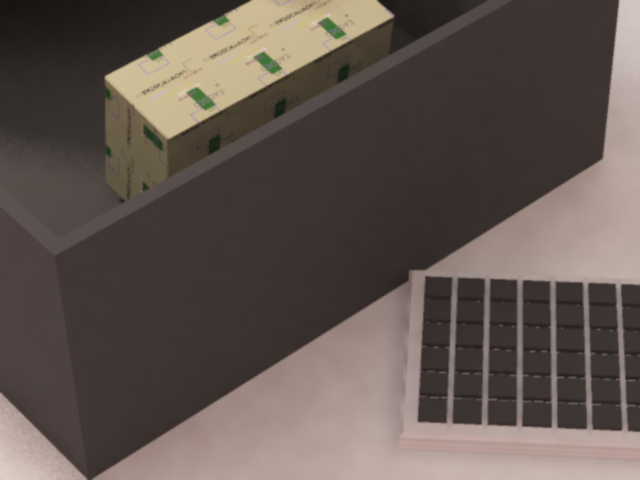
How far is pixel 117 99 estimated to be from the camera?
1.179 meters

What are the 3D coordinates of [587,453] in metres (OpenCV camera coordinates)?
(0.145, 0.116, 1.091)

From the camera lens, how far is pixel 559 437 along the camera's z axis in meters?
1.088

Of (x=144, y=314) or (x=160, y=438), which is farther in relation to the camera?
(x=160, y=438)

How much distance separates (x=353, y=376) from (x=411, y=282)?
0.072 m

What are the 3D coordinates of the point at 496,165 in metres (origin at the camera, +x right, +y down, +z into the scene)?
(0.105, -0.044, 1.195)

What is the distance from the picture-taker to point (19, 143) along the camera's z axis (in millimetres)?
1291

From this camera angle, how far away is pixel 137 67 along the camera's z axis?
118.6 centimetres

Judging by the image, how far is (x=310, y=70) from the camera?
1206 mm

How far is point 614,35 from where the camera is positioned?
1205 millimetres

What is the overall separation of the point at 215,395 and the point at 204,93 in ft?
0.591

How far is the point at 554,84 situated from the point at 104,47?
1.099 feet

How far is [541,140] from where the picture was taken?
1.214m

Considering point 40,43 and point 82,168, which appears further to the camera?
point 40,43

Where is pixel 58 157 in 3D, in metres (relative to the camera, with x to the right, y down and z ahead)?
(-0.167, -0.053, 1.280)

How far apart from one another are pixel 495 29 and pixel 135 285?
0.255 m

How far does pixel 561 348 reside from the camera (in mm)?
1132

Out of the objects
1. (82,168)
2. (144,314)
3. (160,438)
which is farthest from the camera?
(82,168)

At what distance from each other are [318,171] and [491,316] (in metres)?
0.146

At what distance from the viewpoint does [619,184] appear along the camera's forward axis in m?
1.256

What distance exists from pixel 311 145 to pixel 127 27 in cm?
35.2

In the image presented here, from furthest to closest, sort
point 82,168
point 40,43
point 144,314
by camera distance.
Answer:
1. point 40,43
2. point 82,168
3. point 144,314

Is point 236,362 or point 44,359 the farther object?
point 236,362
